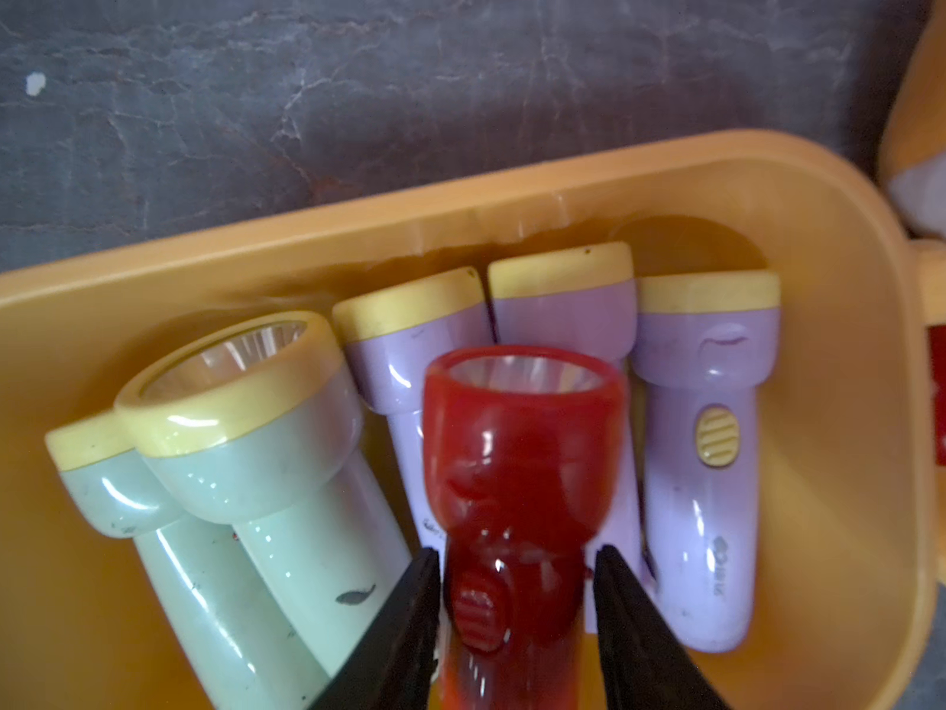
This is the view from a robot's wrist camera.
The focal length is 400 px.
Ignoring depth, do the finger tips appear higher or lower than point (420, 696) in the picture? In the picture, the finger tips appear higher than point (420, 696).
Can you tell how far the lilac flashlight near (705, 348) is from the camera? The lilac flashlight near (705, 348) sits about 4.6 inches away.
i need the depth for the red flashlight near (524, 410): Its depth is about 3.0 inches.
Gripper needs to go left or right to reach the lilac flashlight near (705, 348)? Easy: right.
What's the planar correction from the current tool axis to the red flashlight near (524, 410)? Move the gripper 0.1 inches right and 1.8 inches up.
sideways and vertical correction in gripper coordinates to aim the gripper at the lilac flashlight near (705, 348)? In the gripper's frame, pointing the fingers straight at the lilac flashlight near (705, 348) calls for a shift of 2.2 inches right and 1.4 inches up.
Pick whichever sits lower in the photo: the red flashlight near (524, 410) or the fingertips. The fingertips are lower in the photo.
